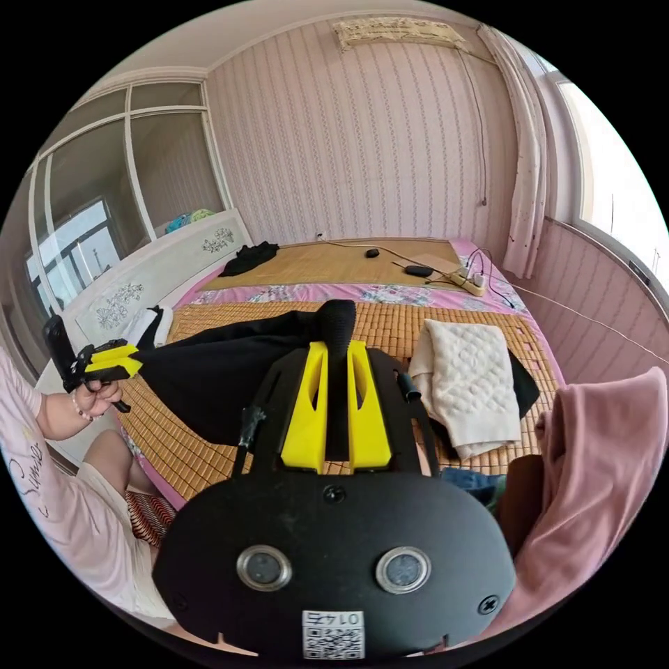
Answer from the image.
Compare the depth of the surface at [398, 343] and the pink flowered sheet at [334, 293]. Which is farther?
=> The pink flowered sheet at [334, 293].
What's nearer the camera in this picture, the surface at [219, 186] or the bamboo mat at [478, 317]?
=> The bamboo mat at [478, 317].
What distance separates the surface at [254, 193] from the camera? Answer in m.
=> 1.530 meters.
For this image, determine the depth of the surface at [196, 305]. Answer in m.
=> 1.104 meters.
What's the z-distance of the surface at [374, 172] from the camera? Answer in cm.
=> 121.7 centimeters.
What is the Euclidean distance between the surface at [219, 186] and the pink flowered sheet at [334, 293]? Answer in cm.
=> 194.9 centimeters.
